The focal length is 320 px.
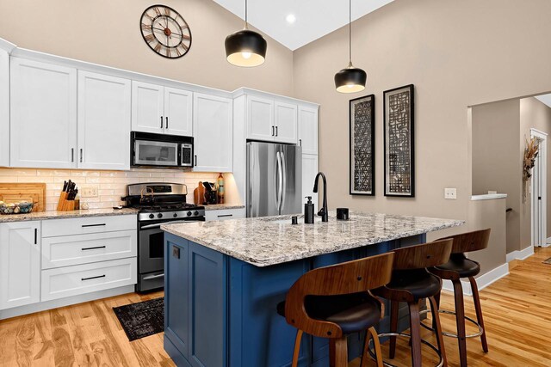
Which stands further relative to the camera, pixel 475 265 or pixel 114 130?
pixel 114 130

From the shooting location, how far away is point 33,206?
10.8ft

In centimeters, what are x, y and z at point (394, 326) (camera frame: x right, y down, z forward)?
(82, 98, 220)

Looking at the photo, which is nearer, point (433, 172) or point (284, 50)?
point (433, 172)

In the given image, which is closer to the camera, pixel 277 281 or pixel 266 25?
pixel 277 281

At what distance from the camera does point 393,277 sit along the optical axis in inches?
74.5

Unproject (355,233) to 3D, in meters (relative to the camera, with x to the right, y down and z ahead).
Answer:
(0.49, 0.30, 1.93)

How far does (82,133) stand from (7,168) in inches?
29.8

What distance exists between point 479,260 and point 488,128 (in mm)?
2534

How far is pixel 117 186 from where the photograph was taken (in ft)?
12.9

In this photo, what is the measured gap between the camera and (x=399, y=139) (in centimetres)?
401

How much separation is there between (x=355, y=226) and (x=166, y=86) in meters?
2.98

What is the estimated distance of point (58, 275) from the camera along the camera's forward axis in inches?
120

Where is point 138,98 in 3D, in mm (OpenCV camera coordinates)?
(-1614, -1002, 3746)

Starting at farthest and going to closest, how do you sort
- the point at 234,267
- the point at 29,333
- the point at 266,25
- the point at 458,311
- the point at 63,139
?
the point at 266,25
the point at 63,139
the point at 29,333
the point at 458,311
the point at 234,267

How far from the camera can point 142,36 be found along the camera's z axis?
4.13 meters

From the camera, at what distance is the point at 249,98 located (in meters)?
4.38

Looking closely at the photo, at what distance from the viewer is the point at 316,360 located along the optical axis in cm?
196

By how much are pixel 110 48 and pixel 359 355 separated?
4.22 meters

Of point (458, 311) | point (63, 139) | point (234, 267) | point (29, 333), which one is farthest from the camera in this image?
point (63, 139)

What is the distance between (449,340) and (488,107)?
3.96m

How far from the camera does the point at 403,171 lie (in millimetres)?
3975

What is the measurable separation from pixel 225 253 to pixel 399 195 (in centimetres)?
304
